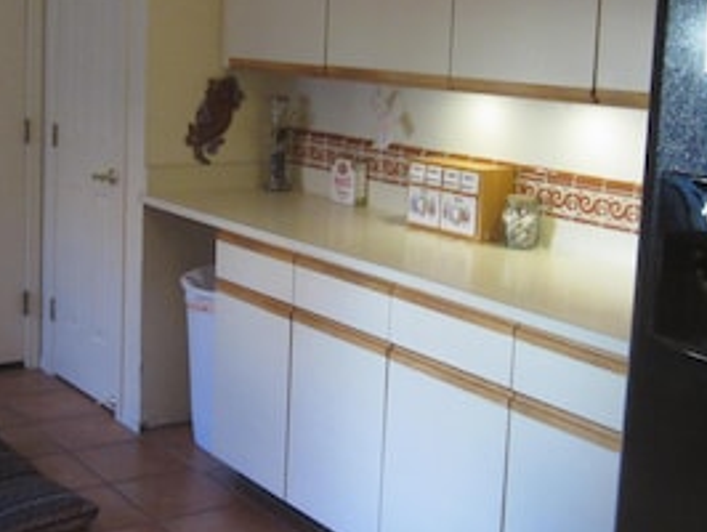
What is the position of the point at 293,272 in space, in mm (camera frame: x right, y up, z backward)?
(-178, -17, -3428)

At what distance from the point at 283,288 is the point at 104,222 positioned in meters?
1.20

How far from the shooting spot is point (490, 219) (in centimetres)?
340

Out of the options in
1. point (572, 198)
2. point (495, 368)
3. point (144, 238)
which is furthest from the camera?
point (144, 238)

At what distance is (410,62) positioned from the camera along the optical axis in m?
3.38

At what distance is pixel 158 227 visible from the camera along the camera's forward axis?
4.20 metres

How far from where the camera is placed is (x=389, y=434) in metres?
3.13

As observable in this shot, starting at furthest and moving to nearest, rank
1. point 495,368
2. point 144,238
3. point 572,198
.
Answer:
1. point 144,238
2. point 572,198
3. point 495,368

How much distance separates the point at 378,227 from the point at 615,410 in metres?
1.31

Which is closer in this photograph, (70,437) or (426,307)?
(426,307)

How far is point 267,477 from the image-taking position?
144 inches

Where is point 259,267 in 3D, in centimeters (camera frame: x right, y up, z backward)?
(-29, 0, -357)

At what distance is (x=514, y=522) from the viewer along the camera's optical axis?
277 cm

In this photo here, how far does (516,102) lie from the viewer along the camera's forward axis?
3434 mm

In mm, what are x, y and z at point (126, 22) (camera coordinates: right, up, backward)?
(-832, 890, -4139)

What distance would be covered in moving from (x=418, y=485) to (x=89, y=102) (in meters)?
2.21

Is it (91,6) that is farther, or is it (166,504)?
(91,6)

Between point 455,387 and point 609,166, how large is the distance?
0.77 meters

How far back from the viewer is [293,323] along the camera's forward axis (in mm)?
3464

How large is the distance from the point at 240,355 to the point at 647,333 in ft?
5.88

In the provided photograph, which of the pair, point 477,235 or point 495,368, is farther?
point 477,235

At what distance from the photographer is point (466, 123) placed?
3.63 meters

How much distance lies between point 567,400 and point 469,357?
312 millimetres
